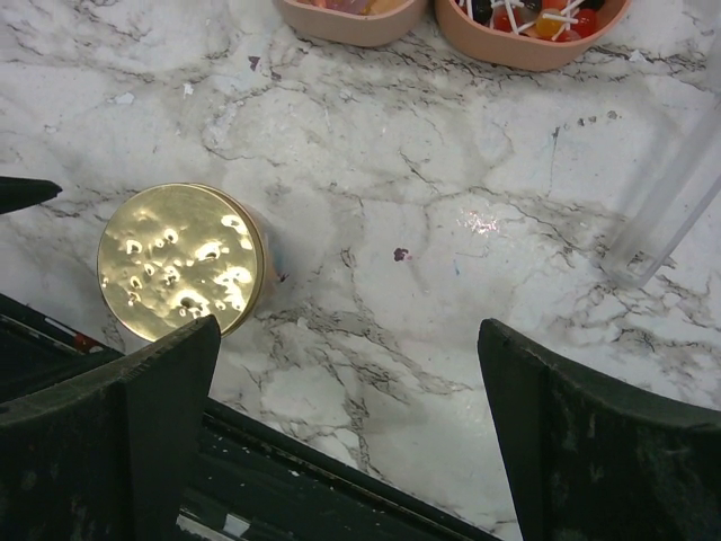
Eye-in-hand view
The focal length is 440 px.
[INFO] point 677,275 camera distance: 27cm
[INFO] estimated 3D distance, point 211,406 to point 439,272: 17cm
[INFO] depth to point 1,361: 30cm
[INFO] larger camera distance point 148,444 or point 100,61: point 100,61
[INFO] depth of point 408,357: 28cm
